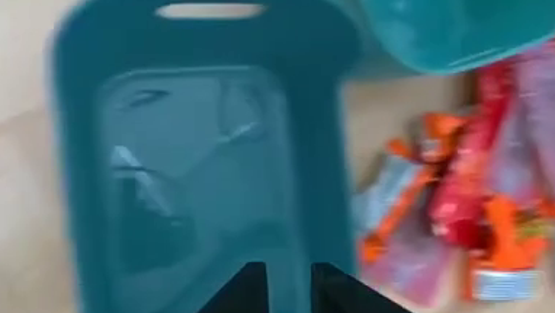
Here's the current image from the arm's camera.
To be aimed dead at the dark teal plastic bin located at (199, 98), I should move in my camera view up.
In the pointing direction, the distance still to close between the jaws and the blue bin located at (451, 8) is 25.6 centimeters.
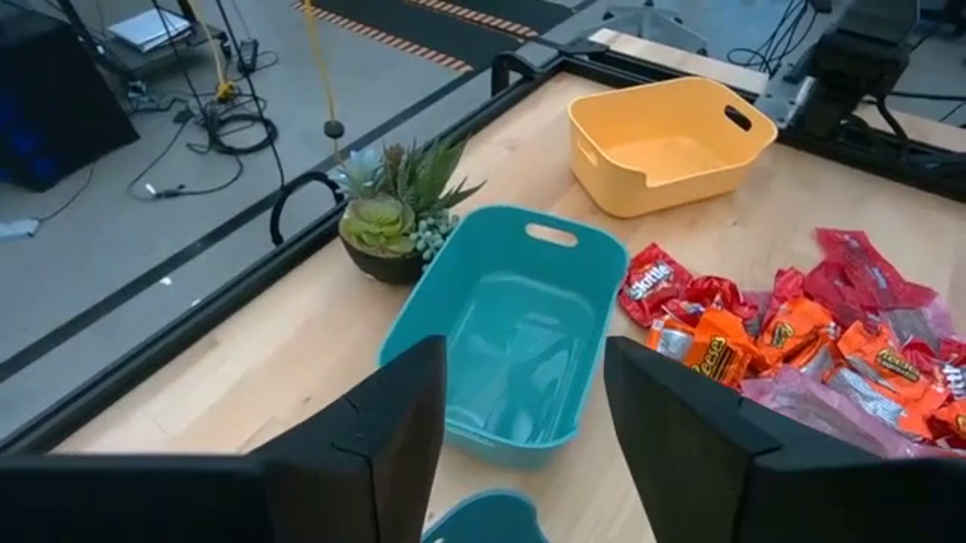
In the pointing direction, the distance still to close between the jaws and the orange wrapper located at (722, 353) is 24.7 centimeters.
